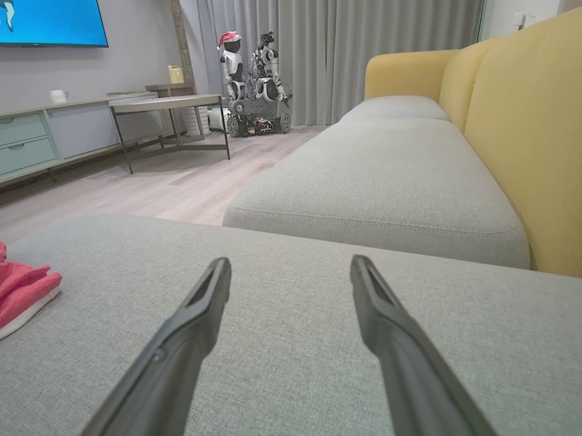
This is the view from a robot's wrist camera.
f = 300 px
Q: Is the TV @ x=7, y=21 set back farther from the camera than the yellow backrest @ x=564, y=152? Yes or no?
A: yes
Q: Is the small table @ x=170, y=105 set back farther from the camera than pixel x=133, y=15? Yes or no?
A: no
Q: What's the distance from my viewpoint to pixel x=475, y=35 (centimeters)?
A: about 294.8 cm
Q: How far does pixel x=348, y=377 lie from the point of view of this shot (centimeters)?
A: about 18.4 cm
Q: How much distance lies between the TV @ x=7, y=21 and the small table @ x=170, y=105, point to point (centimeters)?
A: about 107.6 cm
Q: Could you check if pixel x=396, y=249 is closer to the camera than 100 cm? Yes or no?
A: yes
